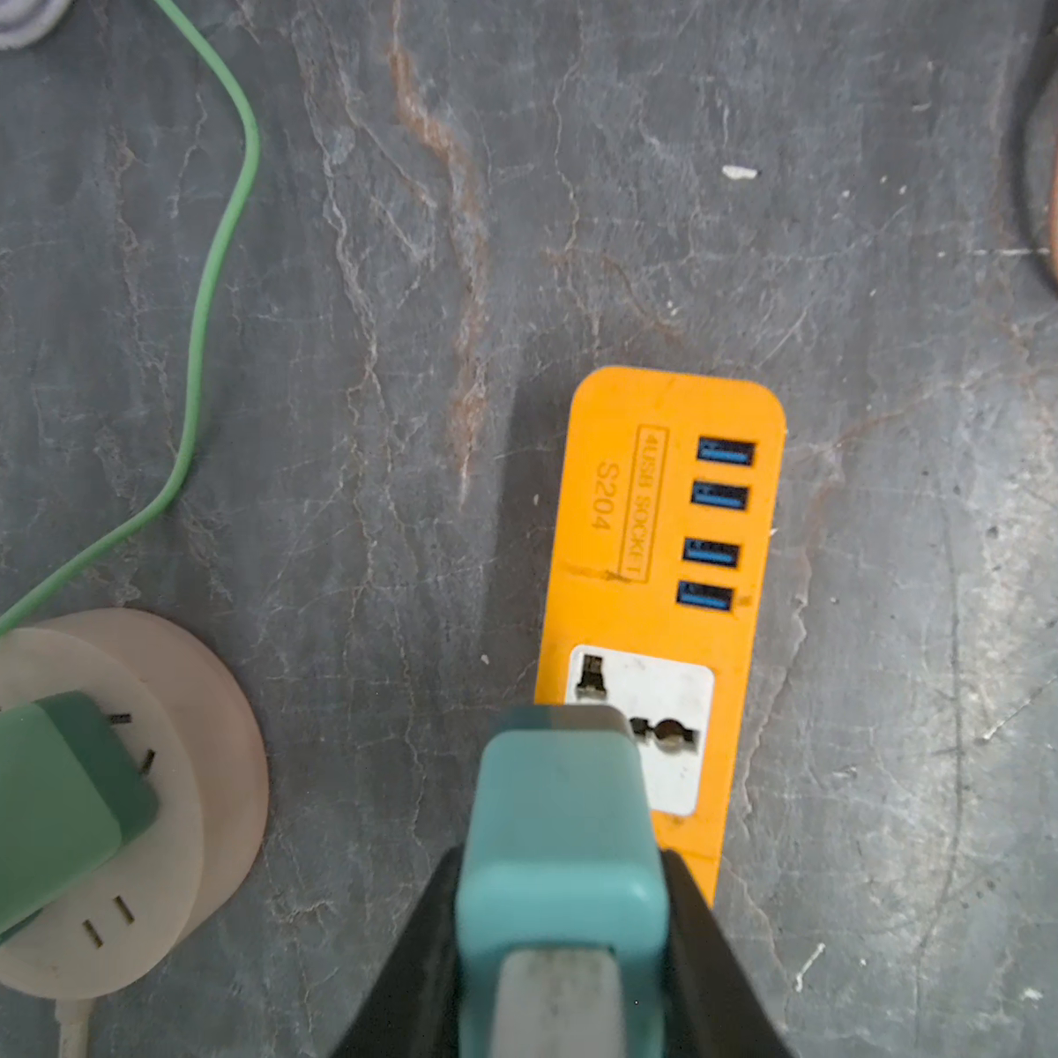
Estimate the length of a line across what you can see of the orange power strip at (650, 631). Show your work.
Actual span ≈ 4.8 cm
Edge pixels: (545, 617), (752, 645)
Apparent span = sqrt((752 - 545)^2 + (645 - 617)^2) = 209 px
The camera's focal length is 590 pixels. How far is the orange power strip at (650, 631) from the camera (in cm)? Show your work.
Depth = focal length * actual span / apparent span = 590 * 4.8 / 209 = 13.6 cm
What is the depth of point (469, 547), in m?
0.173
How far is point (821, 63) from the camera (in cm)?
15.3
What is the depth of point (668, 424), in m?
0.135
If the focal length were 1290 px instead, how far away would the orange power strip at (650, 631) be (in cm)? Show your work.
Depth = focal length * actual span / apparent span = 1290 * 4.8 / 209 = 29.6 cm
